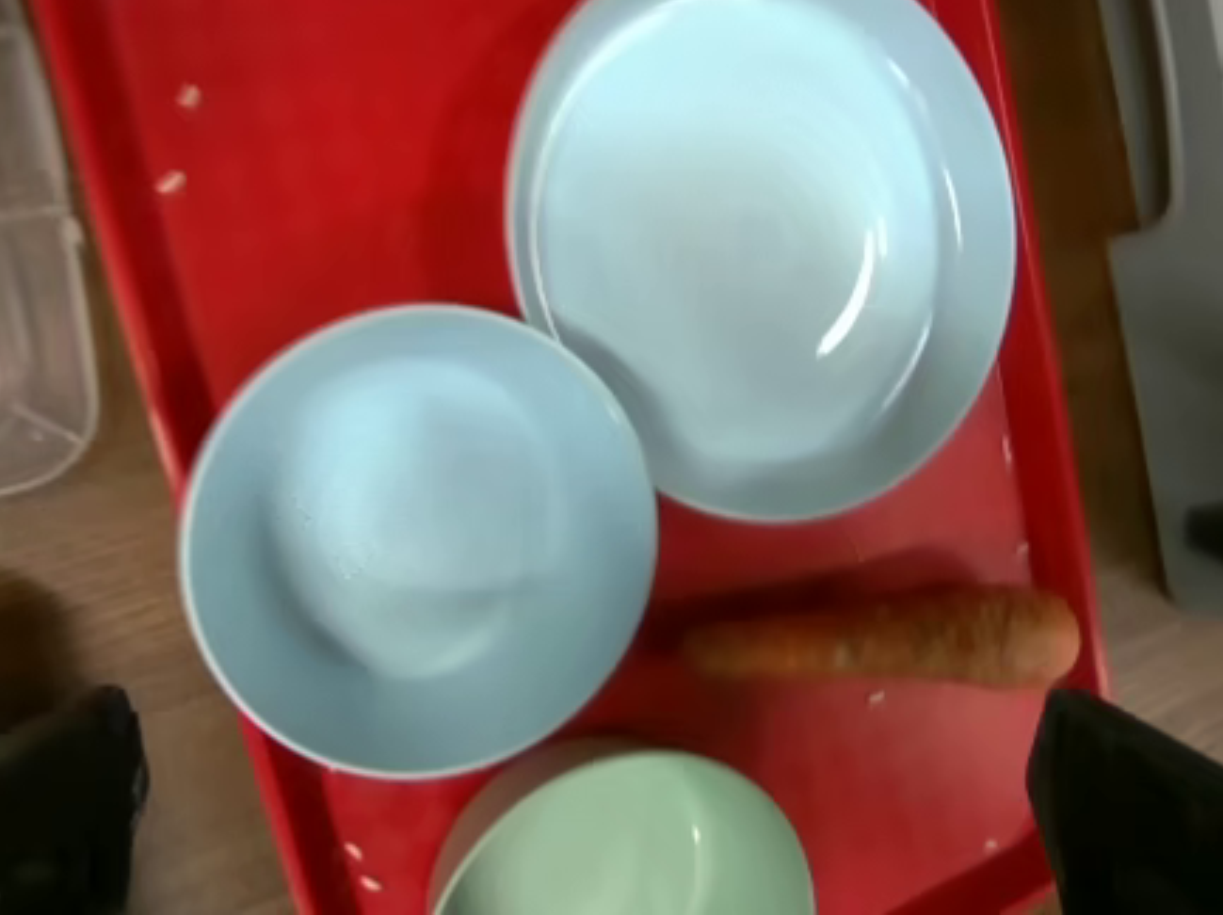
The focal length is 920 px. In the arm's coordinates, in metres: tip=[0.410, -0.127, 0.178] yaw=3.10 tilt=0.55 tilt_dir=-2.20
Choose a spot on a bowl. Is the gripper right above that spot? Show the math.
Bowl: pixel (419, 523)
Where the gripper would land: (388, 518)
Gap right in the picture: about 0.009 m
Gap up in the picture: about -0.002 m
Picture right, in the arm's axes = (cos(yaw), sin(yaw)) = (cos(3.10), sin(3.10)) = (-0.999, 0.042)
Picture up, in the arm's axes = (-sin(yaw), cos(yaw)) = (-0.042, -0.999)
Move = gap right * picture right + gap up * picture up = 0.009 * (-0.999, 0.042) + (-0.002) * (-0.042, -0.999) = (-0.009, 0.002) m
Target = tip + move = (0.410, -0.127) + (-0.009, 0.002) = (0.401, -0.125) m
Distance to move = sqrt((-0.009)^2 + 0.002^2) = 0.009 m
Lined up (within 0.02 m)? 0.009 < 0.02, so yes
